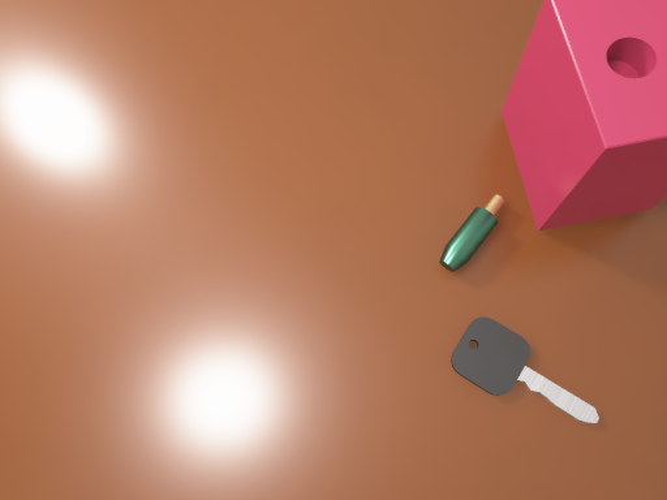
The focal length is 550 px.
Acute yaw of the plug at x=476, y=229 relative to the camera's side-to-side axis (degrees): 51 degrees
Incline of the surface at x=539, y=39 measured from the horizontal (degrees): 90 degrees
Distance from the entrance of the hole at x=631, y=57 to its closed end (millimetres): 12 millimeters
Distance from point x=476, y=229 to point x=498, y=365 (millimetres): 58 millimeters
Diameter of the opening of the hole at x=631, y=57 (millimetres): 16 millimeters
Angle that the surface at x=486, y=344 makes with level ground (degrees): 0 degrees
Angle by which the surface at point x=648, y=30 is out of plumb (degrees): 90 degrees
